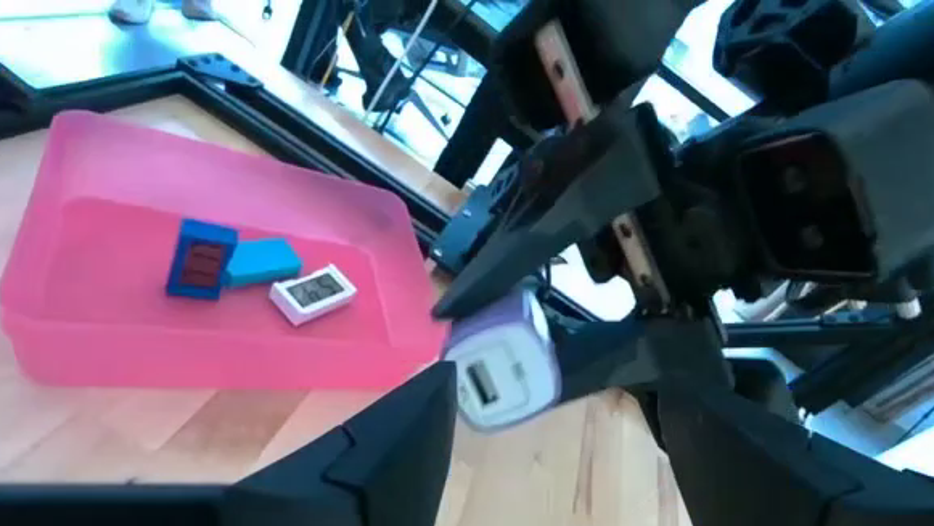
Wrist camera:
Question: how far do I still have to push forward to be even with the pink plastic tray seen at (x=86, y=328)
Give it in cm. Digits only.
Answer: 14.1

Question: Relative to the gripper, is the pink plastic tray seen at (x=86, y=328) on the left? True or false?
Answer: True.

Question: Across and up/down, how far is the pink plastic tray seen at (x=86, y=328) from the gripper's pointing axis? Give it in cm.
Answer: left by 22.4; down by 5.0

